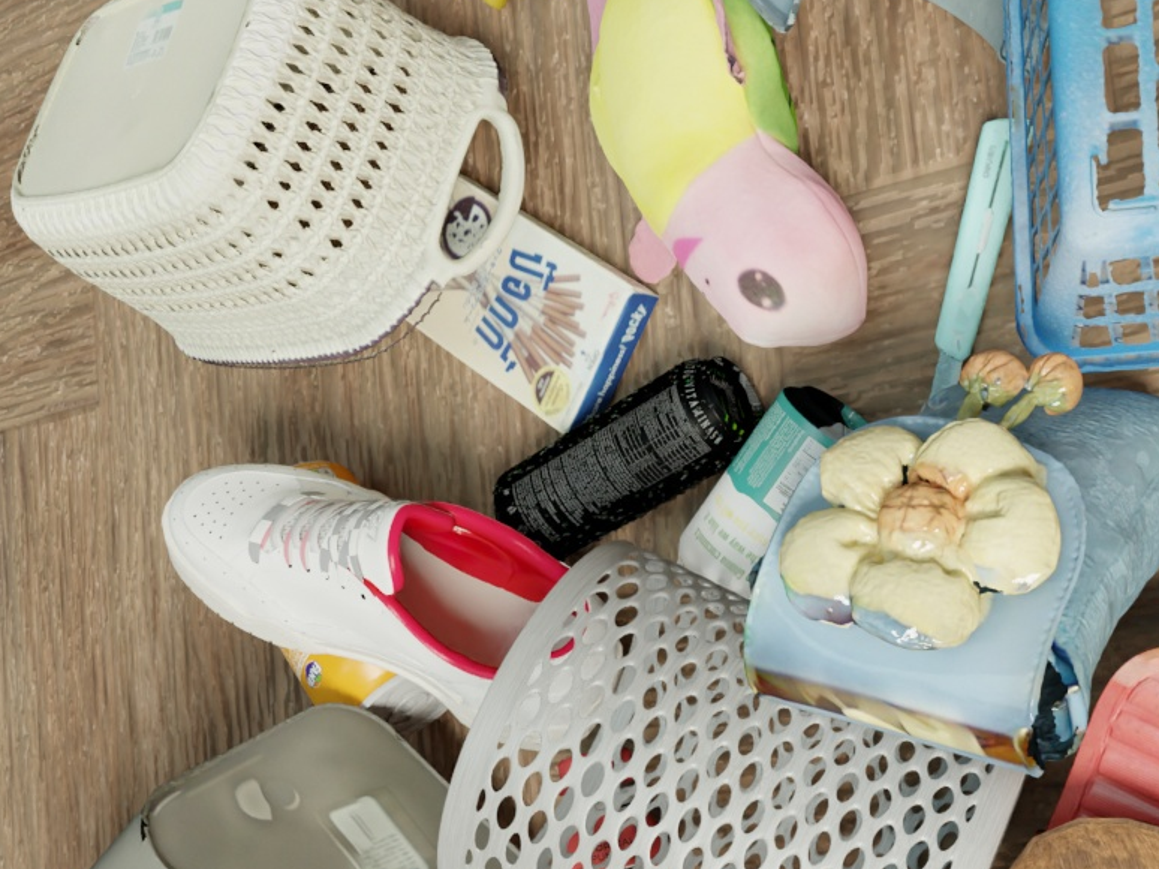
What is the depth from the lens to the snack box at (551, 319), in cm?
70.5
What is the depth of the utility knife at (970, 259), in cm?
59.1
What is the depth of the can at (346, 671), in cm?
71.9
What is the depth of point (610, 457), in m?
0.62
